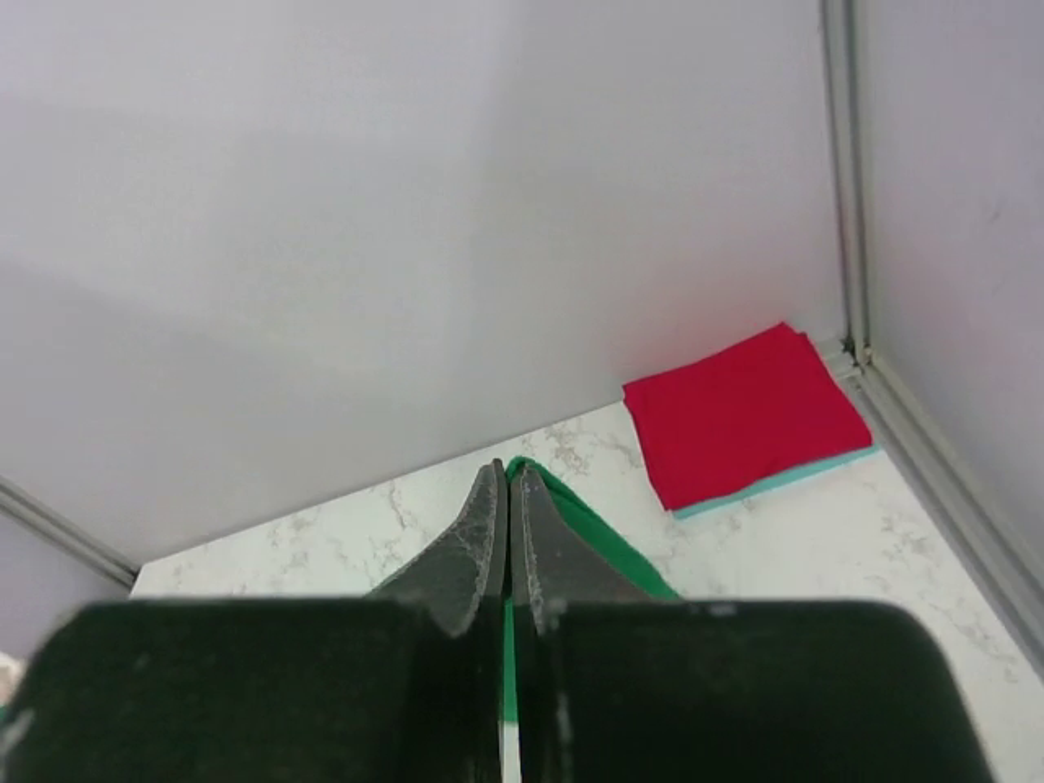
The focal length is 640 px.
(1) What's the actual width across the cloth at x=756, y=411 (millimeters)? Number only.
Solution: 230
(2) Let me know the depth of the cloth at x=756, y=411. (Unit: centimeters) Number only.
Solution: 74.1
